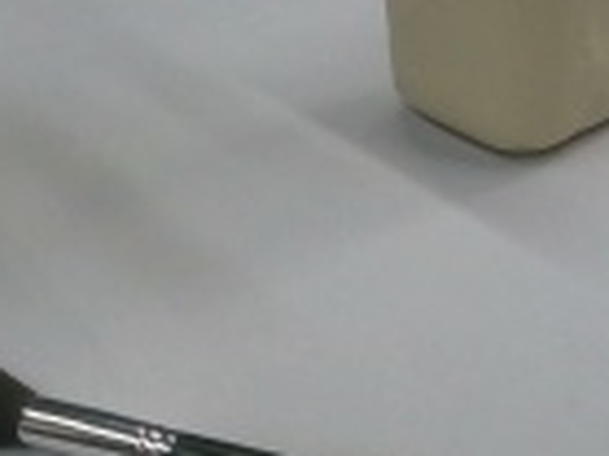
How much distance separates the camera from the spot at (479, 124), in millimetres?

349

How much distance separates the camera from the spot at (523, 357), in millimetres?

265

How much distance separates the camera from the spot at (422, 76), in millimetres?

363

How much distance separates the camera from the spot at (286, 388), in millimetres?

265

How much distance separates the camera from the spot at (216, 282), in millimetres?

309

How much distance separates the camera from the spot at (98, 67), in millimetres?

457

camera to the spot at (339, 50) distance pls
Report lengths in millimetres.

442

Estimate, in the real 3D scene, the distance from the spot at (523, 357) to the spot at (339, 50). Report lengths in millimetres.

217

